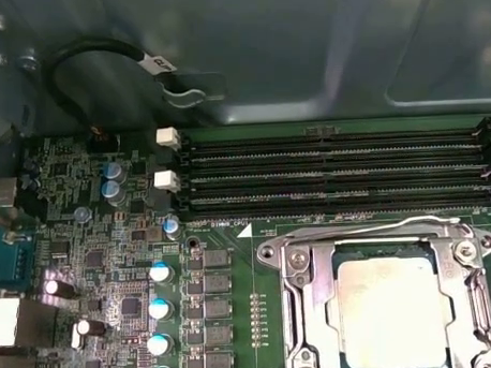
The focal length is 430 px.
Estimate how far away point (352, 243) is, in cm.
17.7
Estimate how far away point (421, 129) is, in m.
0.20
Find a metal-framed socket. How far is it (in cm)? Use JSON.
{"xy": [302, 284], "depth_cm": 17.4}
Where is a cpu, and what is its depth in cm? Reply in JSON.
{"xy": [391, 313], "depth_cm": 16.6}
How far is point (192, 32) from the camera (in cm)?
15.0
